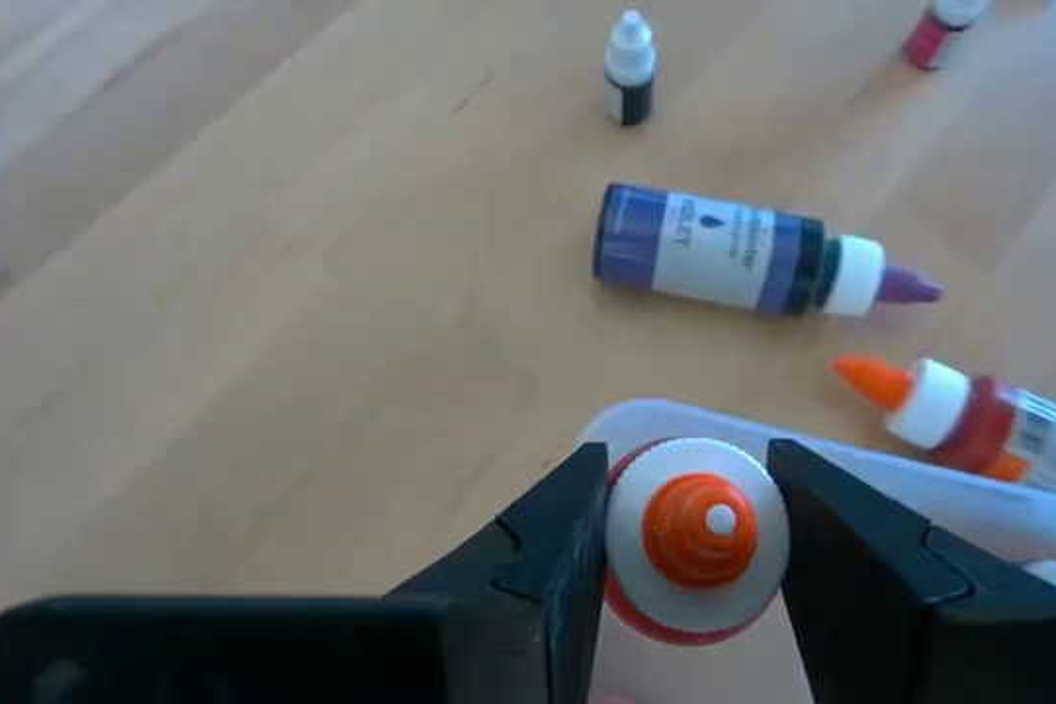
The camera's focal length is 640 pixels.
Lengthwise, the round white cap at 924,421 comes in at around 3 centimetres.
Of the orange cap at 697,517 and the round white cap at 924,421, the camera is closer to the orange cap.
